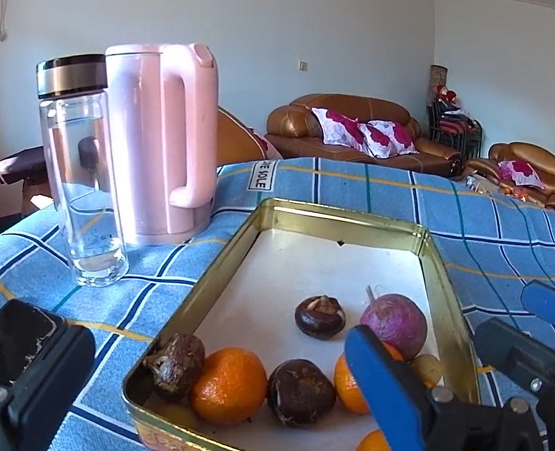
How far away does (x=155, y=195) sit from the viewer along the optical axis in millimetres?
322

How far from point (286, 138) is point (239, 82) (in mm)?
619

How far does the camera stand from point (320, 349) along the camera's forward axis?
0.224 metres

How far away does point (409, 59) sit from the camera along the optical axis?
11.595 ft

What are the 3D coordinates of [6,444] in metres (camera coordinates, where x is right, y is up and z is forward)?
(-0.051, -0.044, 0.033)

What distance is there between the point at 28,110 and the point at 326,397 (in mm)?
2434

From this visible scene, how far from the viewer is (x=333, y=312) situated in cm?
23.4

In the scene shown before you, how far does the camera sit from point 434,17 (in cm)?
355.2

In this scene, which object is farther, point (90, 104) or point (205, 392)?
point (90, 104)

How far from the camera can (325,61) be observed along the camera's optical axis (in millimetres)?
2848

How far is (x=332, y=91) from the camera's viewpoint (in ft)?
9.939

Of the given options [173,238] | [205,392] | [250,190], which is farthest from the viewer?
[250,190]

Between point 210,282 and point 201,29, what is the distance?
2498mm

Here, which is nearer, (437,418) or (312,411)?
(437,418)

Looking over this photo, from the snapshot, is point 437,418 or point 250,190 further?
point 250,190

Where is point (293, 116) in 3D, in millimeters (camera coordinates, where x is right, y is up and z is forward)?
(154, 918, 2566)

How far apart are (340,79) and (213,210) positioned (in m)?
3.092

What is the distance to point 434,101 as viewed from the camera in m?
3.619

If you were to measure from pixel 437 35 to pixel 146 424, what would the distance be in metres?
5.234

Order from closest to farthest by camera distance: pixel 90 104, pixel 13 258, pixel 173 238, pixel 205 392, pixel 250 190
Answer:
pixel 205 392
pixel 90 104
pixel 13 258
pixel 173 238
pixel 250 190

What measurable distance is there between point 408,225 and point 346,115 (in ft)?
9.000

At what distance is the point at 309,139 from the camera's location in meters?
2.474

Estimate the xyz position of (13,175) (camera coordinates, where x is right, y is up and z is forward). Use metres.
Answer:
(-1.447, 0.311, 1.297)
